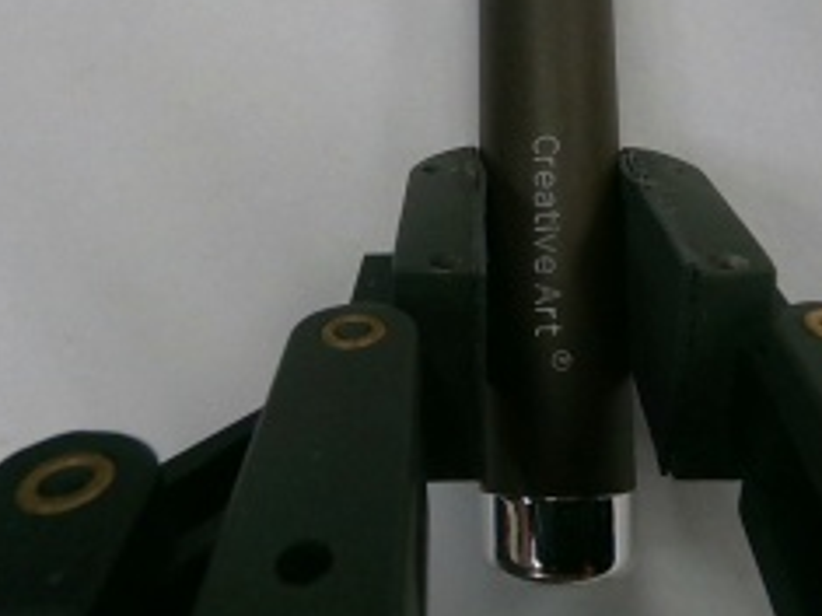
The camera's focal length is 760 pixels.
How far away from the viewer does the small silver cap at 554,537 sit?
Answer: about 7.7 cm
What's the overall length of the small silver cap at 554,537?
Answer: about 1.5 cm
